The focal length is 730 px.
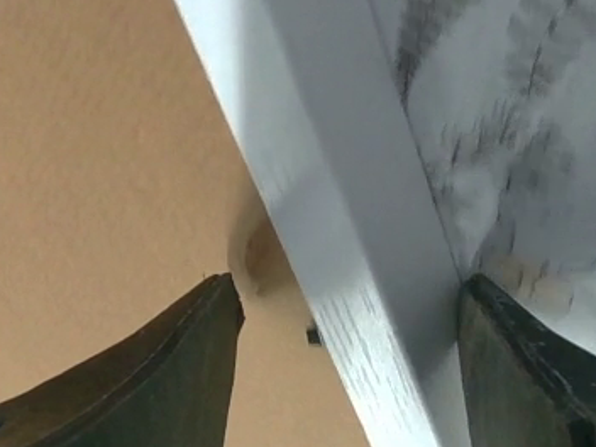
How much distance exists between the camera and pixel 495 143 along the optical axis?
5.01 inches

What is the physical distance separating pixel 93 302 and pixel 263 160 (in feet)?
0.348

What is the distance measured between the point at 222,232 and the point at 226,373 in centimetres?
4.0

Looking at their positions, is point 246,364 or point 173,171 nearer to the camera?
point 173,171

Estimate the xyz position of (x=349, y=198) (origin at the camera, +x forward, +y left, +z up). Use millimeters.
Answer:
(127, -9, 4)

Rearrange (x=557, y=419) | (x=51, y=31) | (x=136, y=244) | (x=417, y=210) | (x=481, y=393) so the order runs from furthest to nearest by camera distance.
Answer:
1. (x=136, y=244)
2. (x=51, y=31)
3. (x=417, y=210)
4. (x=481, y=393)
5. (x=557, y=419)

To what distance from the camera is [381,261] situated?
0.437ft

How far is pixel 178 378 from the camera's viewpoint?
0.102 meters

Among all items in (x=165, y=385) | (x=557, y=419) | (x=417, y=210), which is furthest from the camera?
(x=417, y=210)

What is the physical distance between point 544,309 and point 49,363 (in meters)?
0.177

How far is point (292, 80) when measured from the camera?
0.117 m

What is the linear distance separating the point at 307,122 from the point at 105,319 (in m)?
0.122

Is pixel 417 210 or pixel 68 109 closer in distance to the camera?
pixel 417 210

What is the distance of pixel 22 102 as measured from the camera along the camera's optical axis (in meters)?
0.181

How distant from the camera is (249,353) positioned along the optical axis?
18.7 centimetres

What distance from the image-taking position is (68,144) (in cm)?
18.0

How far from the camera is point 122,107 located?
0.162 meters

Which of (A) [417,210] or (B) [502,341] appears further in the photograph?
(A) [417,210]

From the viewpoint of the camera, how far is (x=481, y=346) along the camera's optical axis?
11.6 centimetres

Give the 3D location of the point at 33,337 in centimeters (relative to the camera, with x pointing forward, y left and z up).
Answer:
(25.1, 8.8, -3.8)

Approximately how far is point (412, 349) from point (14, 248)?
5.35 inches

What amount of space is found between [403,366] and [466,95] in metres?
0.053

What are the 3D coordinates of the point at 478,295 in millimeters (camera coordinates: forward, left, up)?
(125, -31, -12)
